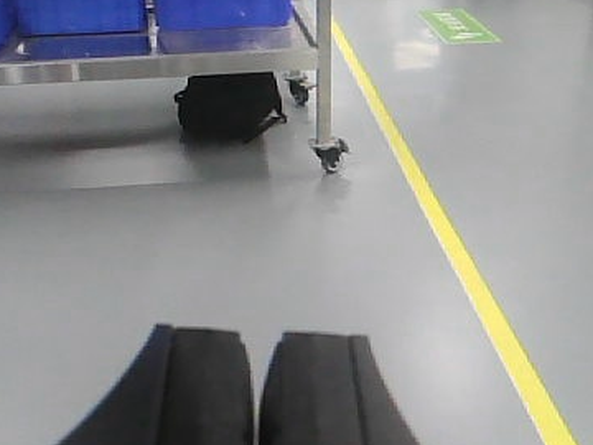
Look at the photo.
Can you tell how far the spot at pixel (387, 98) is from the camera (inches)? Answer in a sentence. Seen from the camera, the spot at pixel (387, 98) lies at a depth of 121.4 in.
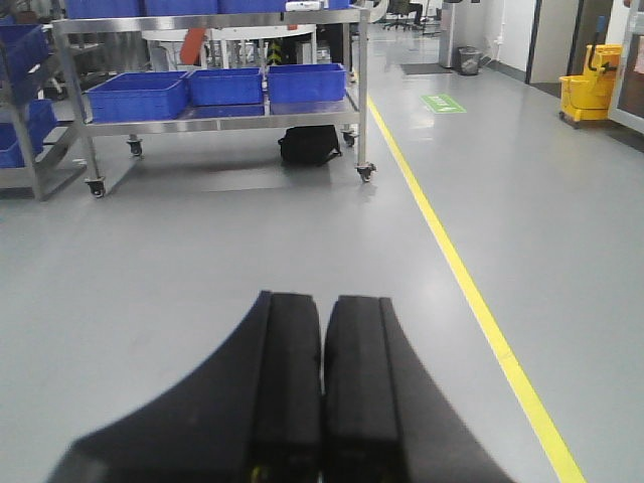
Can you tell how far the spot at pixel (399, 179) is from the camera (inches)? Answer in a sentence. Seen from the camera, the spot at pixel (399, 179) lies at a depth of 105.4 in.
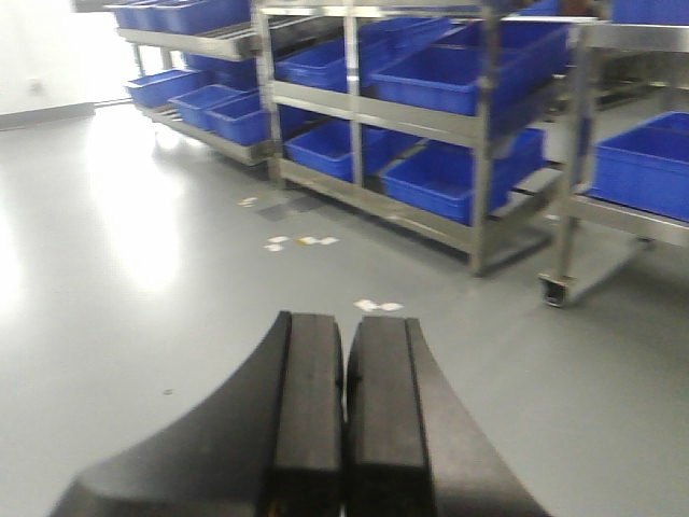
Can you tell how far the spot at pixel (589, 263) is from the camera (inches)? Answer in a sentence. Seen from the camera, the spot at pixel (589, 263) lies at a depth of 77.1 in.
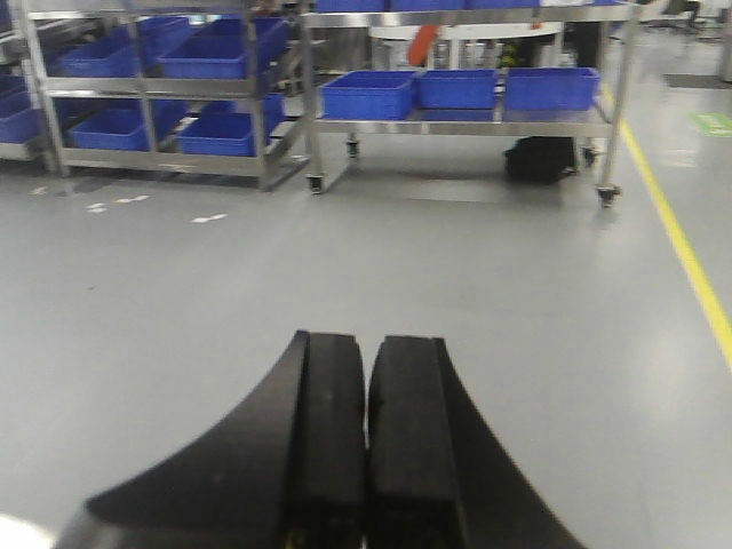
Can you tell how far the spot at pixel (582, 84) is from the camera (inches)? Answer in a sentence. Seen from the camera, the spot at pixel (582, 84) lies at a depth of 107.8 in.
